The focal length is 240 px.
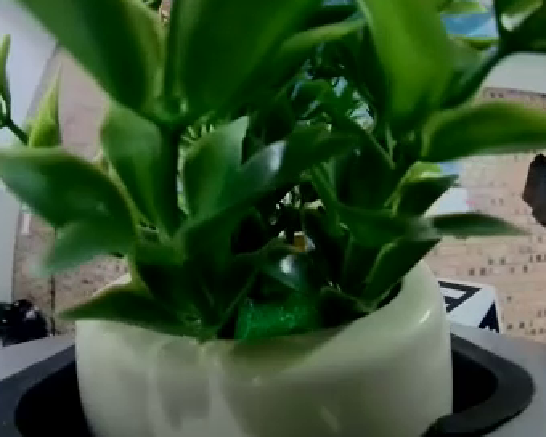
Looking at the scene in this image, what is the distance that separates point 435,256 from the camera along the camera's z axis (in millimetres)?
1283

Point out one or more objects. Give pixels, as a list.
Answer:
- pot (267,421)

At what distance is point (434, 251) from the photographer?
4.233 feet

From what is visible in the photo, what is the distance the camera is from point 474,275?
3.947 ft

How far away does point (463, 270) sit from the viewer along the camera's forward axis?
48.30 inches

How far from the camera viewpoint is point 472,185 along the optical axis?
126.8 cm

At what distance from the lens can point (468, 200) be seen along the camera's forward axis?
4.159 ft

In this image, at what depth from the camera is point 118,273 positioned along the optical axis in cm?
186.0

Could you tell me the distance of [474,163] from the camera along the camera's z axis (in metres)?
1.280
